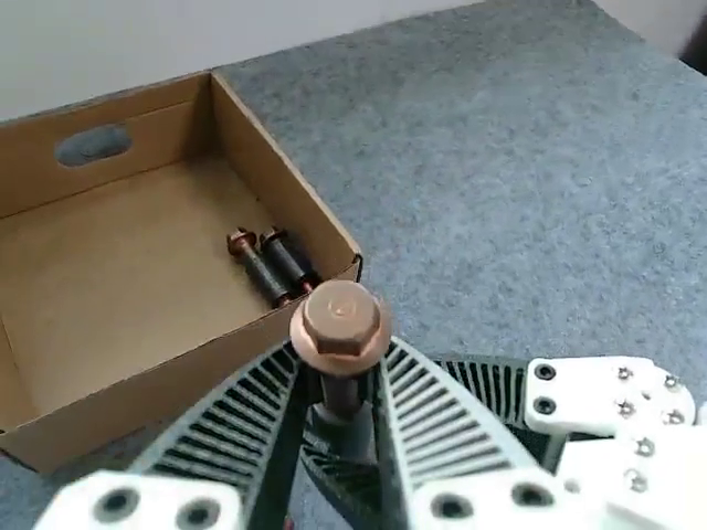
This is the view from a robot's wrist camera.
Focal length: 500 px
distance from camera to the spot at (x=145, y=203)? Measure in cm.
I'd say 33.9 cm.

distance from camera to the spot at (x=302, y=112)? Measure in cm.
I'd say 39.1 cm.

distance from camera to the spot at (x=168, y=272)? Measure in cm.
I'd say 31.2 cm.

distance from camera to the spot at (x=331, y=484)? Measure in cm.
I'd say 12.5 cm.

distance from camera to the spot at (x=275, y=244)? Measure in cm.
I'd say 30.6 cm.

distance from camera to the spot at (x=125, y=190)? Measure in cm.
I'd say 34.4 cm.

